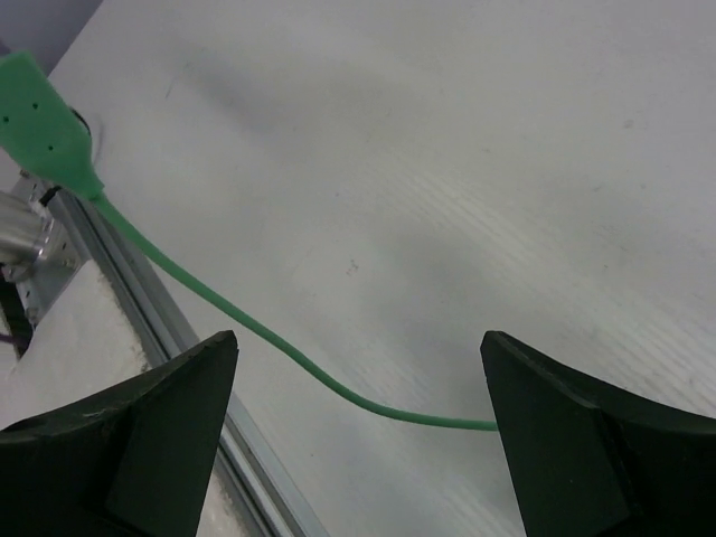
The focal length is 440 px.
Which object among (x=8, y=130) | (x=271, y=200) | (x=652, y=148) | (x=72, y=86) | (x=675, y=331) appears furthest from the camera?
(x=72, y=86)

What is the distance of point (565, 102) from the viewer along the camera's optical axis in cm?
24.0

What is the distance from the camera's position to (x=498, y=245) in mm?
234

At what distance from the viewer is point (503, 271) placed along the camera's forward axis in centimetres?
22.8

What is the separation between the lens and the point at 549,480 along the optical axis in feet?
0.32

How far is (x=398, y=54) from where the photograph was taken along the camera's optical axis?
0.31m

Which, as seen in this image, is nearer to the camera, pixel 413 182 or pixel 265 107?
pixel 413 182

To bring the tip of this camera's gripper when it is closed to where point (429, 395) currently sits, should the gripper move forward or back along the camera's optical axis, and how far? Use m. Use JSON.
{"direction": "forward", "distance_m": 0.078}

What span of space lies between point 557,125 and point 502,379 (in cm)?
17.0

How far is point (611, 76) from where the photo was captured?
0.764ft

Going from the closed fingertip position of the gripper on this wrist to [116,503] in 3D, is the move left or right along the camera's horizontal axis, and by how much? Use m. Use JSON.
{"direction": "left", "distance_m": 0.042}

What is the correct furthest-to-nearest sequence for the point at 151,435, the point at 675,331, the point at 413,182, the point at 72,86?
the point at 72,86 > the point at 413,182 > the point at 675,331 > the point at 151,435

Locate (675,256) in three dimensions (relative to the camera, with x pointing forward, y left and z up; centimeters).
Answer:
(19.5, -14.0, 0.7)

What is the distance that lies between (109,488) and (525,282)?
7.71 inches

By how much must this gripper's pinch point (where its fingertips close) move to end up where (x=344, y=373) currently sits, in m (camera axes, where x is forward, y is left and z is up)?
(0.104, 0.009, -0.035)

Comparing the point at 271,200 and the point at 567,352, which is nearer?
the point at 567,352

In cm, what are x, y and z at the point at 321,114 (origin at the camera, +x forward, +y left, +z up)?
(32.4, 3.1, 11.6)

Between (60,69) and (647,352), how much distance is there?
0.70 meters

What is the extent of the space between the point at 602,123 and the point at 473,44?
0.10 metres

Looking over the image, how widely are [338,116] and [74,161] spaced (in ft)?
0.69

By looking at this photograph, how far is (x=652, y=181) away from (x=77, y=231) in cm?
46.3

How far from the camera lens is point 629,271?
202 mm

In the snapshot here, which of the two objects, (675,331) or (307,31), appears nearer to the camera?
(675,331)

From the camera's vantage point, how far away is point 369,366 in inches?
9.72

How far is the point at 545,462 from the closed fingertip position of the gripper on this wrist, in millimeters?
69

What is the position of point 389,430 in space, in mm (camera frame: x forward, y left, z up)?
(231, -14, -83)

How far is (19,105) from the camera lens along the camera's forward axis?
0.410ft
